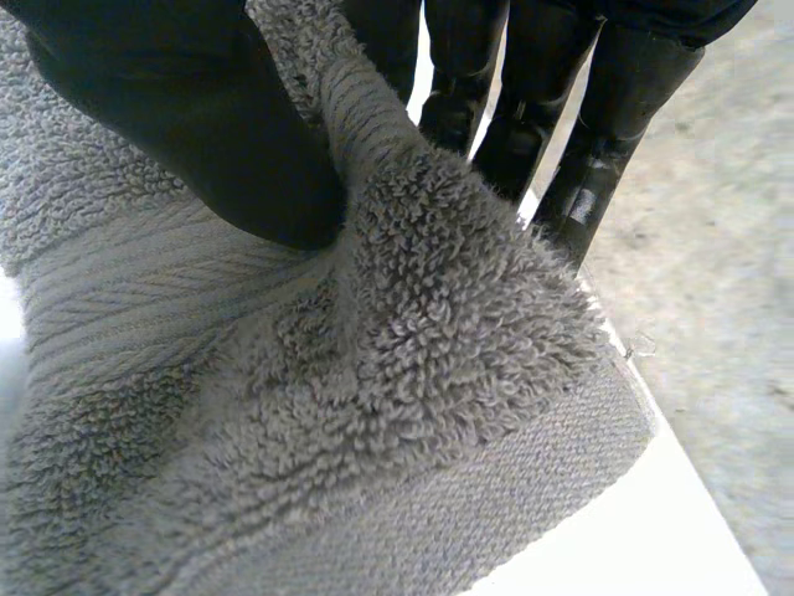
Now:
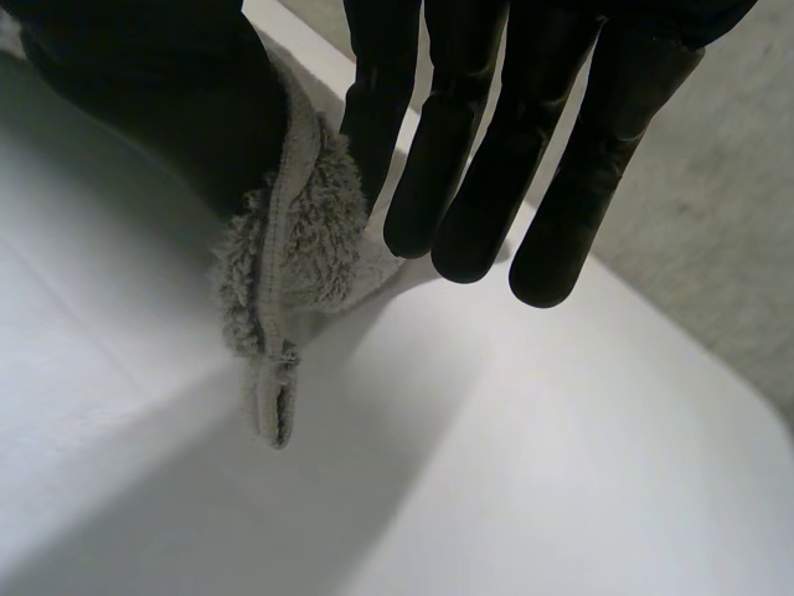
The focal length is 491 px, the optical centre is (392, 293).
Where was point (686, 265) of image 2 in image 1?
[756, 452]
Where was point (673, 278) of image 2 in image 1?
[734, 460]
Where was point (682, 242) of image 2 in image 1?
[761, 427]
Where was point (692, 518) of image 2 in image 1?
out of view
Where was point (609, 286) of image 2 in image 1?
[660, 439]
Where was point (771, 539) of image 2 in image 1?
out of view
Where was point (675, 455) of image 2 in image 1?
out of view
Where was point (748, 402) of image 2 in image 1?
out of view
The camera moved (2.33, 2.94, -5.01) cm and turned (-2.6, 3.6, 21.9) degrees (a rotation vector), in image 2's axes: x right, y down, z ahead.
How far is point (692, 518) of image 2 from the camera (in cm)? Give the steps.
Same point in image 1: out of view, so can't triangulate
Depth ≈ 39.5 cm
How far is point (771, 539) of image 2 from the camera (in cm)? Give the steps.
Same point in image 1: out of view, so can't triangulate
Depth ≈ 42.1 cm
